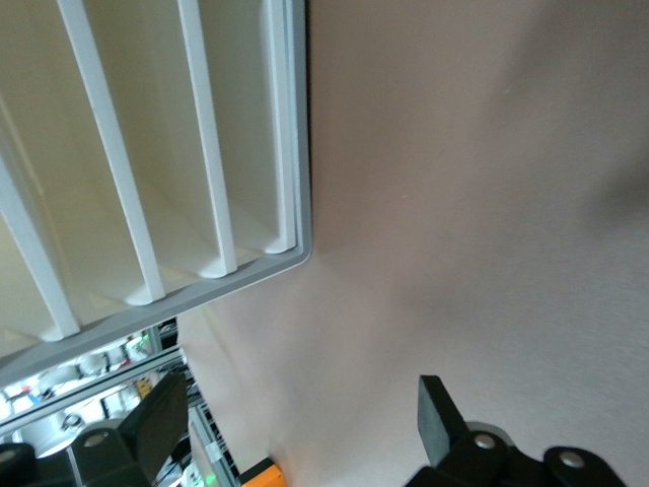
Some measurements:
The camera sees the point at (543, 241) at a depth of 203 mm.
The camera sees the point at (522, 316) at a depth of 226 mm.
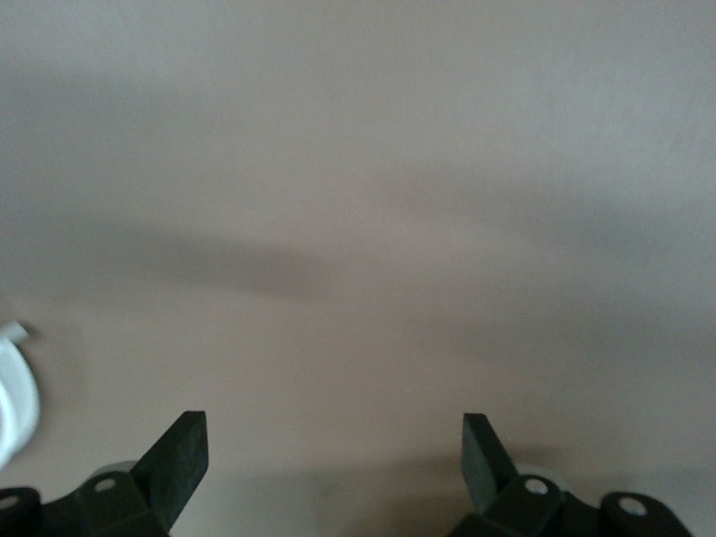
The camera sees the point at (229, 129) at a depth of 265 mm.
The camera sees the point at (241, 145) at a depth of 268 mm.
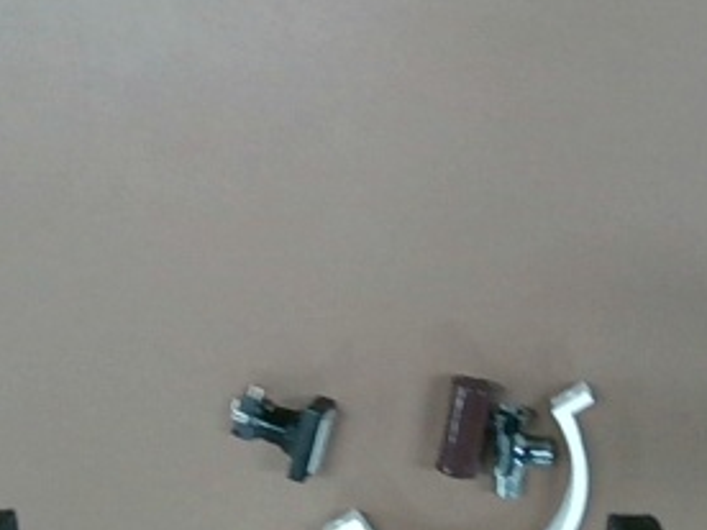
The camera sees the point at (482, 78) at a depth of 633 mm.
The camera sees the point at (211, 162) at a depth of 657 mm.
